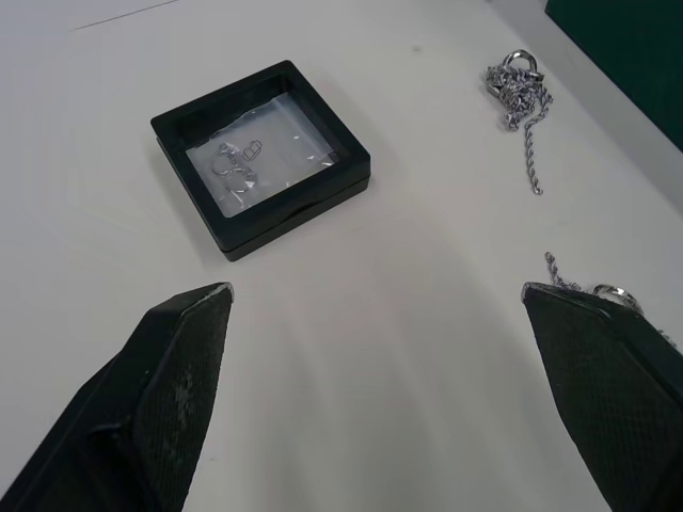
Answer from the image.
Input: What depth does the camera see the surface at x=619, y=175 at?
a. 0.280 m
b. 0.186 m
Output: b
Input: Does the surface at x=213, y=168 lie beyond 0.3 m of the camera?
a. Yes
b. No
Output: b
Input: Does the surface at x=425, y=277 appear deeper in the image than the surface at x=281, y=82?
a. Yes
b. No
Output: b
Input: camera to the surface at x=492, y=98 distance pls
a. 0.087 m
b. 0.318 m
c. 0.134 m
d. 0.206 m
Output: d
